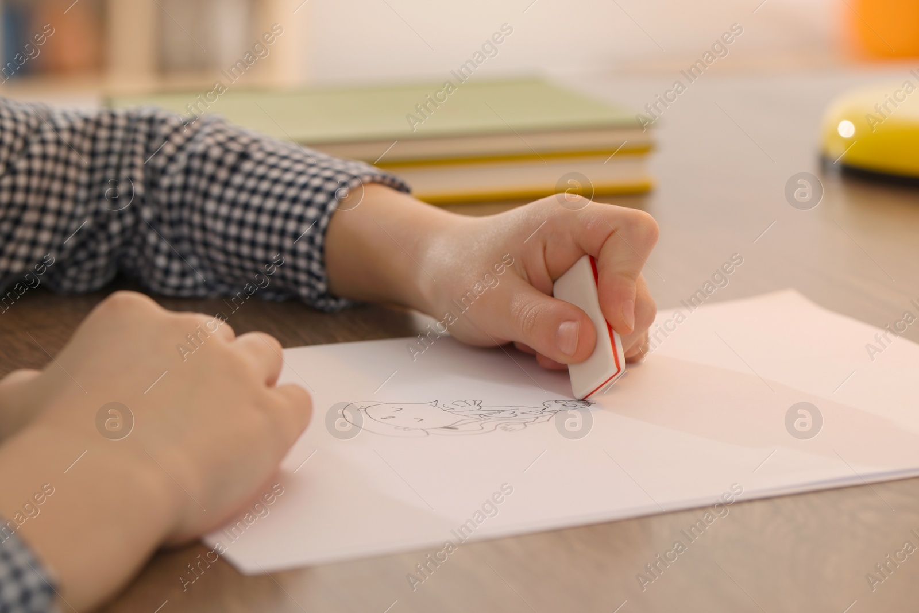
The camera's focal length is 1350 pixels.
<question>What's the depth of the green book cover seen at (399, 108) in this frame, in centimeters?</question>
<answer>It's roughly 63.3 centimeters from the lens.</answer>
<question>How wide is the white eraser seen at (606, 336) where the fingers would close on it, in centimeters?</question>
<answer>I'd put it at 1.6 centimeters.</answer>
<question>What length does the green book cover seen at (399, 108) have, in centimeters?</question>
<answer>Around 24.5 centimeters, longest side.</answer>
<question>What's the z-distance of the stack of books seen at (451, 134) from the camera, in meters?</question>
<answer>Its depth is about 0.564 meters.</answer>
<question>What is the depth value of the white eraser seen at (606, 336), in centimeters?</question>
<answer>About 39.3 centimeters from the camera.</answer>
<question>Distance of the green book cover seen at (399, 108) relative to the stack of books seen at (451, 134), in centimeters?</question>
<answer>roughly 7.6 centimeters</answer>
